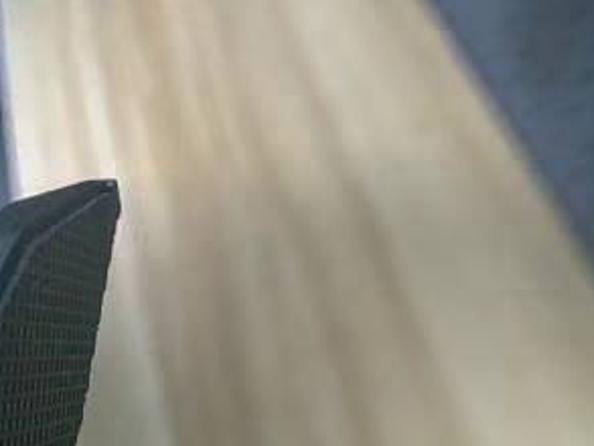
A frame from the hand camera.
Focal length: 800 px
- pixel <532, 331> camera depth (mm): 410
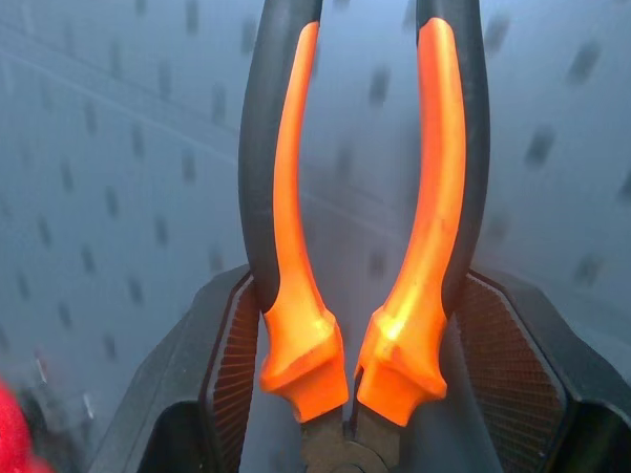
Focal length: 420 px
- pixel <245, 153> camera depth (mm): 76
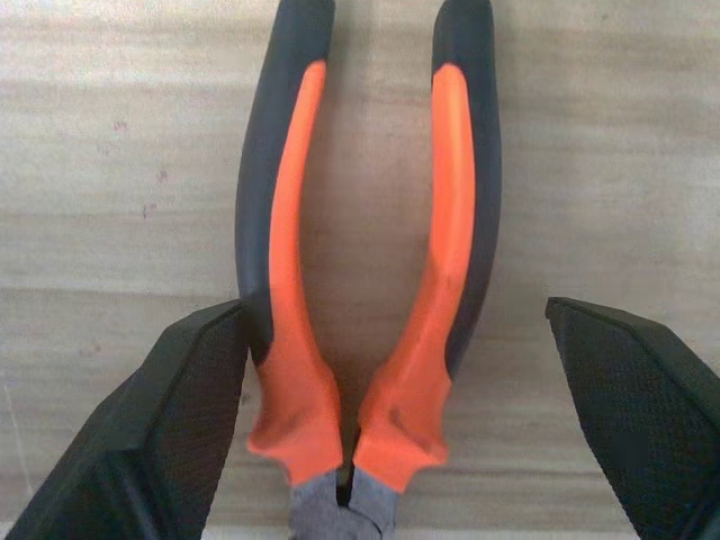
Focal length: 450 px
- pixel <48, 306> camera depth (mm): 109
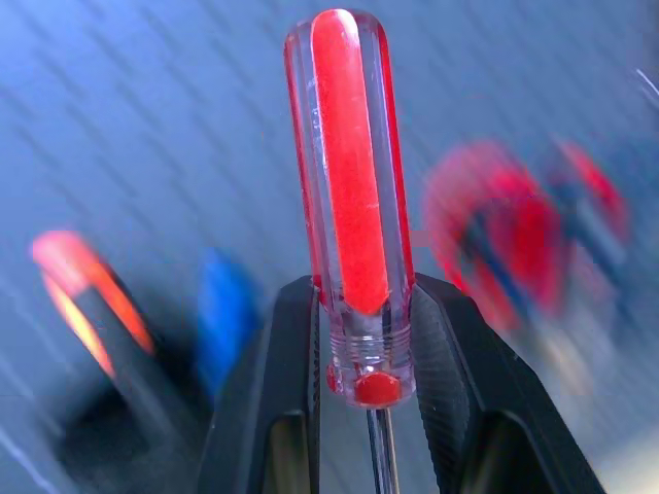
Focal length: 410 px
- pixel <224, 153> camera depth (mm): 220
